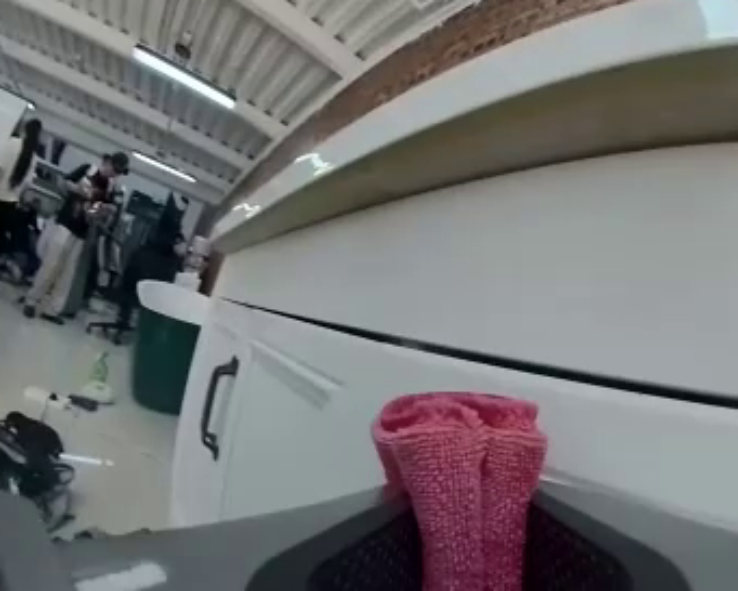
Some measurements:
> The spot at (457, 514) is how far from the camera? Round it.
The spot at (457, 514) is at a depth of 7 centimetres.
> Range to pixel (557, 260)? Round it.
The distance between the lens and pixel (557, 260) is 11 centimetres.
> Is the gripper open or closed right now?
Closed on a pink cloth
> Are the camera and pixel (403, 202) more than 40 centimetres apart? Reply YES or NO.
NO
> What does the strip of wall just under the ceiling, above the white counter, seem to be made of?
Reddish-brown brick
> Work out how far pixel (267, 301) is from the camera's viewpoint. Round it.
From where the picture was taken, pixel (267, 301) is about 38 centimetres away.
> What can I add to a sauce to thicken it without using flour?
A cornstarch slurry
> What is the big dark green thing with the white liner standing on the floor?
It looks like a trash bin with a white bag in it.
